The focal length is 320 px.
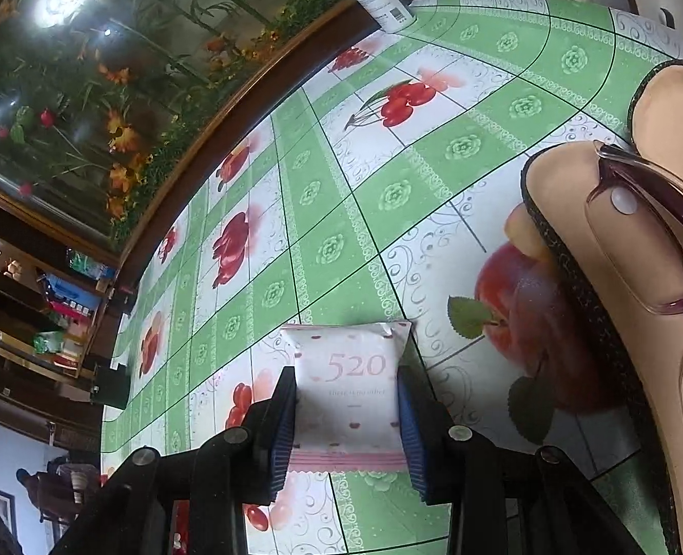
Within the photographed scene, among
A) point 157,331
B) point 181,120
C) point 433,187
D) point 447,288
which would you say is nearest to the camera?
point 447,288

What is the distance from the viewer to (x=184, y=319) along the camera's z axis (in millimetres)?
305

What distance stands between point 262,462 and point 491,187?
14.4cm

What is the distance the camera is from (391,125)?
0.208 meters

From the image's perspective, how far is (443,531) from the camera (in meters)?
0.083

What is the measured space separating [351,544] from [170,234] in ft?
1.795

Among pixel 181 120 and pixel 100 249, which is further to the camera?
pixel 100 249

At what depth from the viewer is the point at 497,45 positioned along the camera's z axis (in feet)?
0.562

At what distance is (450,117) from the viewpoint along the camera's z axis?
17.4 cm

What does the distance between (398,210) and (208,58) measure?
44.11 inches

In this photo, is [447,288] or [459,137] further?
[459,137]

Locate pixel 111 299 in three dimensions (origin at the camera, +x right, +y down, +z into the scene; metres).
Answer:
(-0.454, 0.037, 0.501)

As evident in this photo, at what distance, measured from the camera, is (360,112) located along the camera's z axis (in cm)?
24.5

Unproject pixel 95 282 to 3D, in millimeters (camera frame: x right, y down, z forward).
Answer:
(-1250, 6, 1242)

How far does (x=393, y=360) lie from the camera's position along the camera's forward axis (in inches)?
4.52

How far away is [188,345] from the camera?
0.273 meters

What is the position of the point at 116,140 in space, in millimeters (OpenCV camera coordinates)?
(-844, -528, 883)

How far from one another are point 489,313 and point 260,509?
0.157m

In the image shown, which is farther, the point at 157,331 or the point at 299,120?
the point at 157,331

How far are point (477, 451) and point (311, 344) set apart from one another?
0.070 meters

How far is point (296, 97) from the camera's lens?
0.378m

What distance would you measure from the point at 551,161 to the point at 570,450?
0.335 feet

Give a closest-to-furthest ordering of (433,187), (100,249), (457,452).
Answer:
(457,452)
(433,187)
(100,249)
